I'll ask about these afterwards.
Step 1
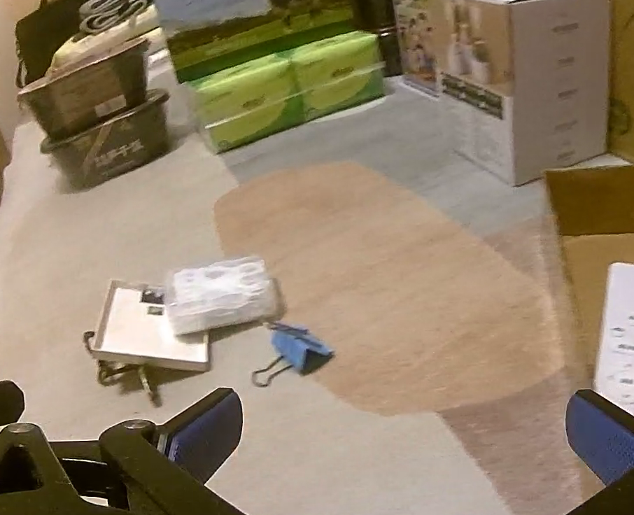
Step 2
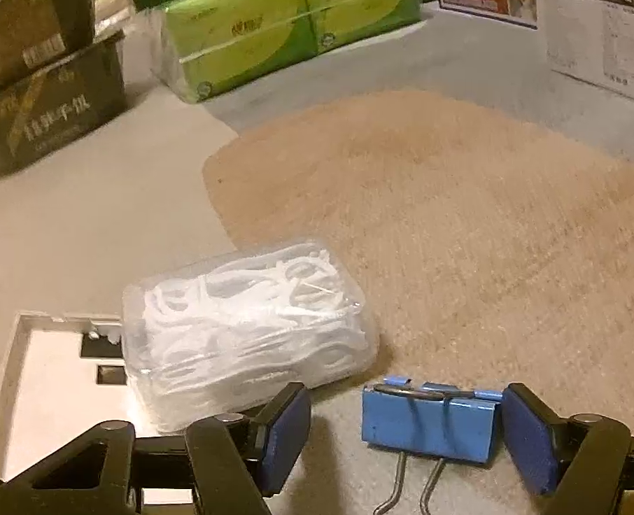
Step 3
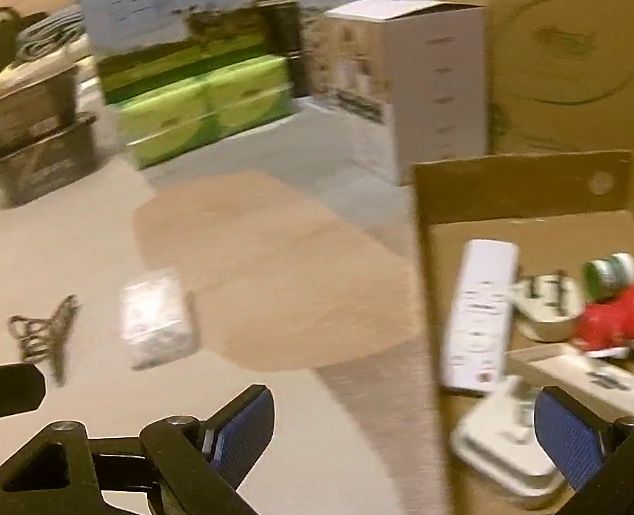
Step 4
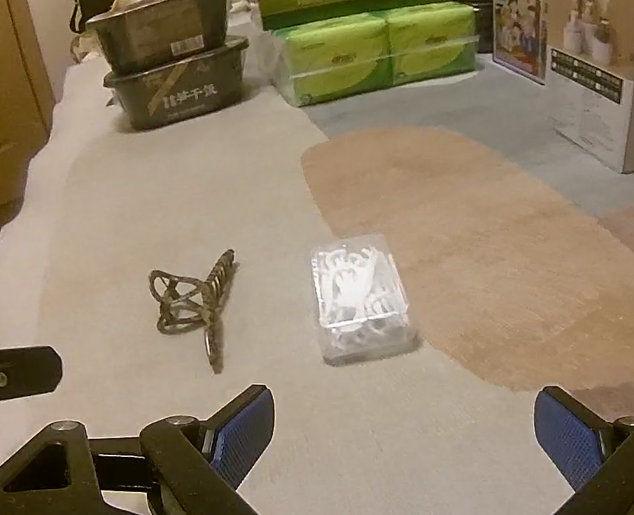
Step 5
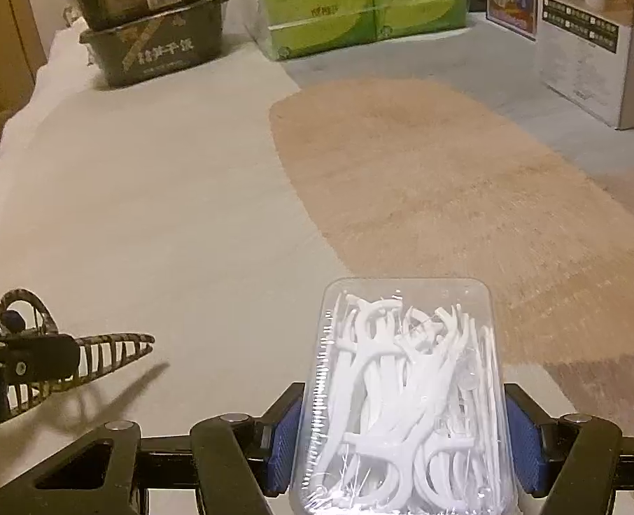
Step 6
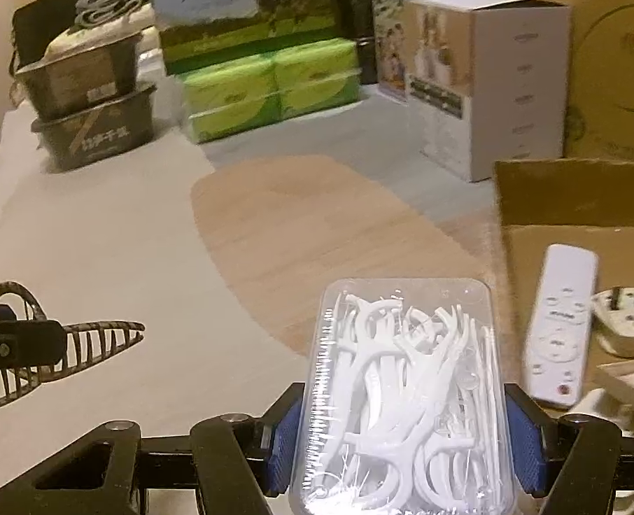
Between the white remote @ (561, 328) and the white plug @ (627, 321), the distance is 4.6 cm.
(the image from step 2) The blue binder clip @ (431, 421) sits 13.1 cm from the camera.
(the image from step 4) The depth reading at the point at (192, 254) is 42.2 cm.
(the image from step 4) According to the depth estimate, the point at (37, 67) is 155.7 cm from the camera.
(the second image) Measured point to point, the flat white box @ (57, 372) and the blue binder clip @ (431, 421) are 13.8 cm apart.
